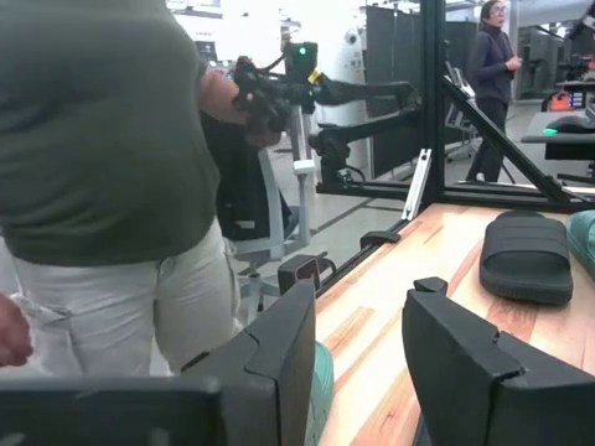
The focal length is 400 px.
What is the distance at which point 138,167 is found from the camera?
0.53 metres

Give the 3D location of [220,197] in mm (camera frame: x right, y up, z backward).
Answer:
(-301, 99, -1605)

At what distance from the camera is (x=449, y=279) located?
0.50 m

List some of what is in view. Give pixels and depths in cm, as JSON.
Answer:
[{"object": "green shirt", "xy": [84, 161], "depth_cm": 49.6}]

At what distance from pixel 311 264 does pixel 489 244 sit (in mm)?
221

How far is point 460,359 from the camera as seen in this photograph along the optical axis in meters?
0.07

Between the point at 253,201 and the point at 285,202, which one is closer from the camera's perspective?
the point at 253,201

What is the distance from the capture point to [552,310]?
40.6 centimetres

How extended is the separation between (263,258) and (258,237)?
114 millimetres

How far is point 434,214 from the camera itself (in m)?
0.72

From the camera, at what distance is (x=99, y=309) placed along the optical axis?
1.805 feet

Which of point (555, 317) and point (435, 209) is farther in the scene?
point (435, 209)

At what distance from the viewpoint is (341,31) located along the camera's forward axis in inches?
172.45

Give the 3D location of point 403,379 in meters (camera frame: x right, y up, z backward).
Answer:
(0.091, -0.134, -0.339)

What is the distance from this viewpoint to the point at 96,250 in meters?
0.53

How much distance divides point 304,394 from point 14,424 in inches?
2.28

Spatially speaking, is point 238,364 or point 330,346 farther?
point 330,346

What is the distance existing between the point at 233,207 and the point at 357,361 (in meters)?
1.31
